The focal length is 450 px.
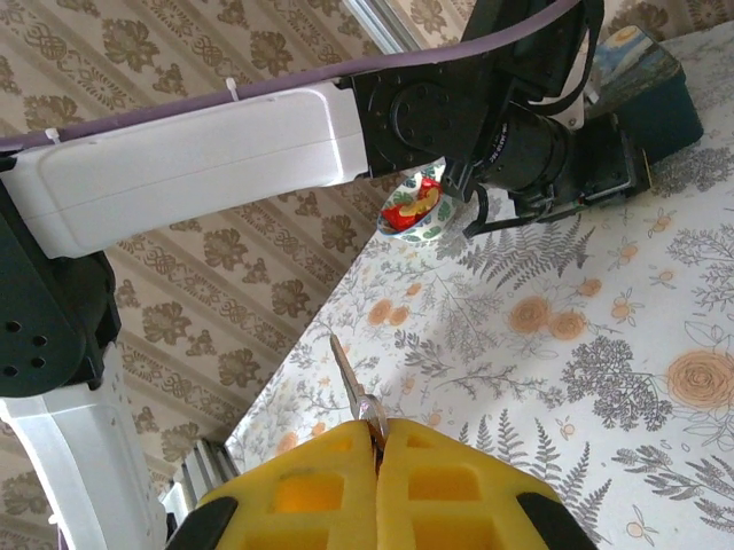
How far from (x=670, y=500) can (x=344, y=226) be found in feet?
2.033

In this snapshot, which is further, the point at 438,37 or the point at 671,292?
the point at 438,37

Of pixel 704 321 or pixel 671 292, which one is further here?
pixel 671 292

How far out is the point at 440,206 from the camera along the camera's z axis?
54.0 cm

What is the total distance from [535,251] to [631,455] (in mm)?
221

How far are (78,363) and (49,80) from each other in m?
0.504

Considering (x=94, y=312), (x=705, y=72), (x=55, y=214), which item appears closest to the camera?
(x=55, y=214)

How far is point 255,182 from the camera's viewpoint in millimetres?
244

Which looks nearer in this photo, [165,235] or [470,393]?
[470,393]

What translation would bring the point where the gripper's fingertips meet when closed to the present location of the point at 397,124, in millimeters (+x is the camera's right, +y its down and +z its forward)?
(14, -118, 151)

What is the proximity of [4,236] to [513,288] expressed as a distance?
0.396m

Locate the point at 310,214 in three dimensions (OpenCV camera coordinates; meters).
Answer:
(-0.102, -0.102, 0.762)

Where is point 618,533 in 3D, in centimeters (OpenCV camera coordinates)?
(14.9, 15.5, 26.6)

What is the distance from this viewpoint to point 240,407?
74.3 cm

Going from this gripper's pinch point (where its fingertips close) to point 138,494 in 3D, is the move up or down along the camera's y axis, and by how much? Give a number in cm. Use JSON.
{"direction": "down", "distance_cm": 12.0}

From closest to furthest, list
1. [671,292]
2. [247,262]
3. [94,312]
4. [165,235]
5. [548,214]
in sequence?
[94,312]
[671,292]
[548,214]
[165,235]
[247,262]

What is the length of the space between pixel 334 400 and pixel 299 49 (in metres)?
0.546

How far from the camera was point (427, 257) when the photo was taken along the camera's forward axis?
0.583 m

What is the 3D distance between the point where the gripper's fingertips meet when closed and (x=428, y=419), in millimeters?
345

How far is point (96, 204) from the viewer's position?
0.727ft

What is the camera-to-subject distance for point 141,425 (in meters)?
0.670

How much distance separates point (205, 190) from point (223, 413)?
1.909ft

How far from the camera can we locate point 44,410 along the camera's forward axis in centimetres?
25.9

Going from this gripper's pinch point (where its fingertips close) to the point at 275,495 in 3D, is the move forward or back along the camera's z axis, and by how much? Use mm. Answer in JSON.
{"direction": "back", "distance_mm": 26}

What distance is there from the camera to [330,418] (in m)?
0.520

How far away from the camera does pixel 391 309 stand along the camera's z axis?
0.568 metres

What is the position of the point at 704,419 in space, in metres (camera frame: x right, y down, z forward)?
(0.204, 0.089, 0.270)
